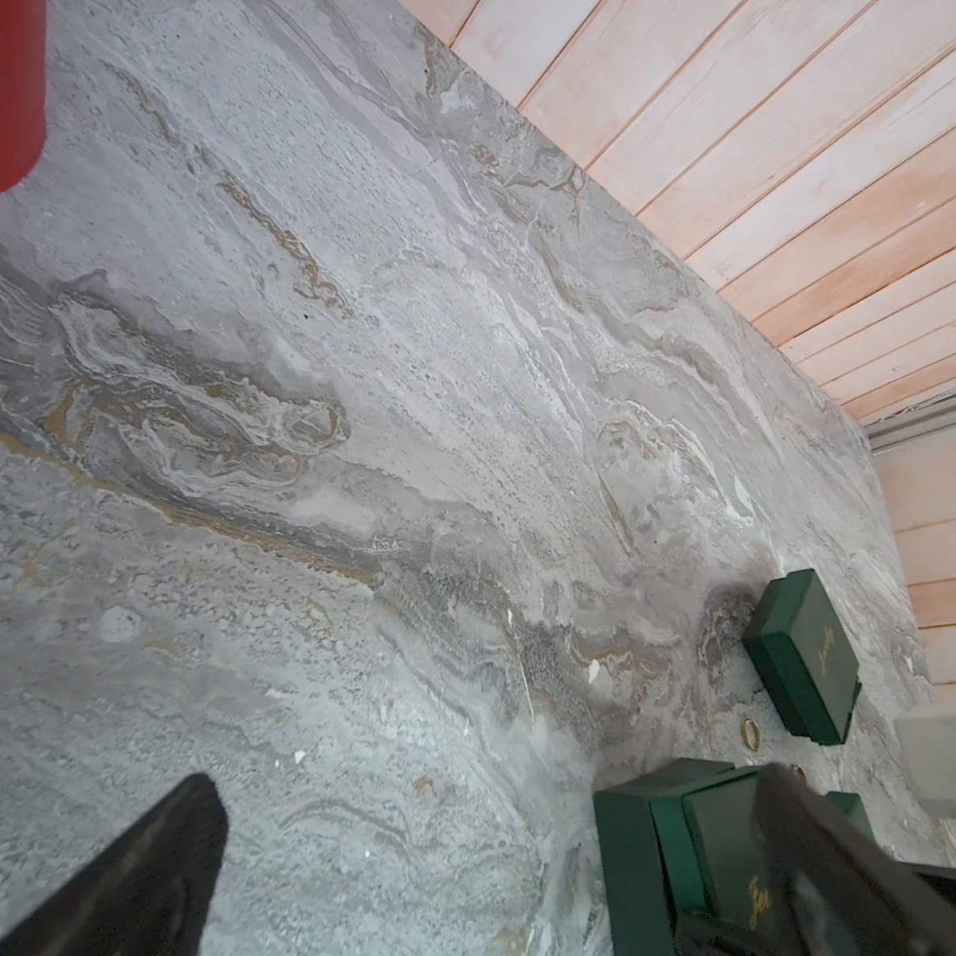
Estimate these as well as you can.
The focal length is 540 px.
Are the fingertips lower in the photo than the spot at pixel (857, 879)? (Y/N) N
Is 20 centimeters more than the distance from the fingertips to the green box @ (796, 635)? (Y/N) N
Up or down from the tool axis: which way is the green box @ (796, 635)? down
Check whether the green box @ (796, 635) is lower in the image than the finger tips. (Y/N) N
